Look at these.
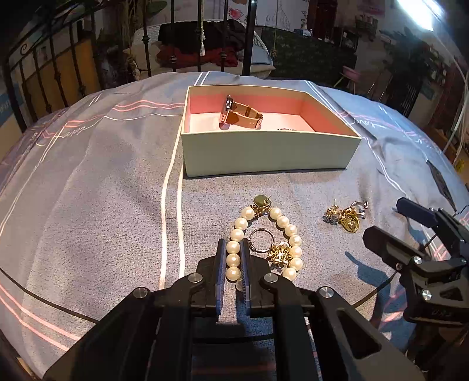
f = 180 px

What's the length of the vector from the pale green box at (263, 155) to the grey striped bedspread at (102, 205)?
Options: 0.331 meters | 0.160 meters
0.160 meters

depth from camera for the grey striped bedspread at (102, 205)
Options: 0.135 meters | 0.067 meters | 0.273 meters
0.135 meters

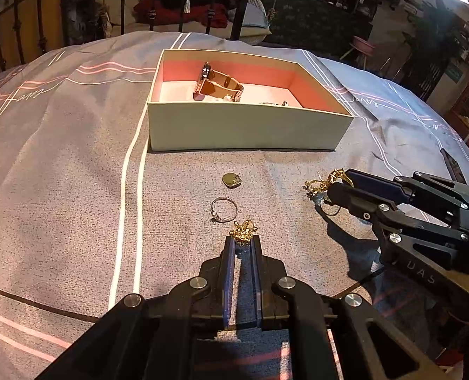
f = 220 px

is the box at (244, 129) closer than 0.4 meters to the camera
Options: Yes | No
Yes

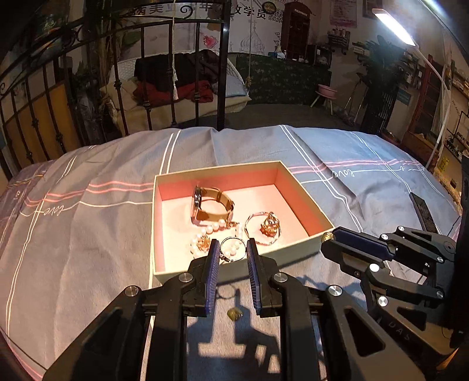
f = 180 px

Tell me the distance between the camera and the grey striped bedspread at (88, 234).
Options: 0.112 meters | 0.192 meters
0.192 meters

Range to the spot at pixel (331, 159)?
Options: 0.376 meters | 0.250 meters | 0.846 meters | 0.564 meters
0.376 meters

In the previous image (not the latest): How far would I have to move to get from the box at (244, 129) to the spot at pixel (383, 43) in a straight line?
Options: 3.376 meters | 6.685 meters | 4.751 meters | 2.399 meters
3.376 meters

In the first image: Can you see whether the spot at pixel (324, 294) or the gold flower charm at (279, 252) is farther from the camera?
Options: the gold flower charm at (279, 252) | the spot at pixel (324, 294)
the gold flower charm at (279, 252)

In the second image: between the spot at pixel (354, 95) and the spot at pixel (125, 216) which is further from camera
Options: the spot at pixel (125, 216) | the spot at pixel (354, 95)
the spot at pixel (354, 95)

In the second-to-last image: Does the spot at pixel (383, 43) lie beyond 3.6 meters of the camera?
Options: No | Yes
No

